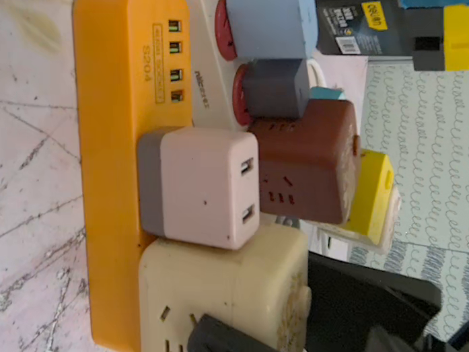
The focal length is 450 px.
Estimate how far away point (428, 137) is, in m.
0.82
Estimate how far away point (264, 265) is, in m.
0.17
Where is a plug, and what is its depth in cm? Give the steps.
Position in the image: (199, 165)
Opposite edges: (197, 128), (197, 243)
Size in pixels = 243 - 128 = 115 px
Real size: about 4.2 cm
Distance = focal length * real size / size in pixels = 450 * 4.2 / 115 = 16.4 cm
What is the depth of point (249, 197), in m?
0.18
